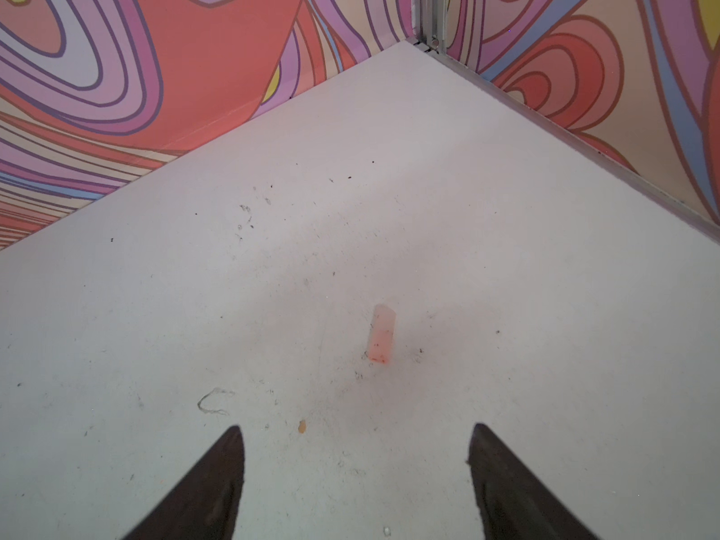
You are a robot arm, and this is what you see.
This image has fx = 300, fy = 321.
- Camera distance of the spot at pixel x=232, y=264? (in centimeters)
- 29.8 centimetres
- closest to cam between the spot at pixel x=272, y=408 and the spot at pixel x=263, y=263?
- The spot at pixel x=272, y=408
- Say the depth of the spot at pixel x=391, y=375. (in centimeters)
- 21.8 centimetres
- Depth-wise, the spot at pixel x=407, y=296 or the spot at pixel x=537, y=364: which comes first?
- The spot at pixel x=537, y=364
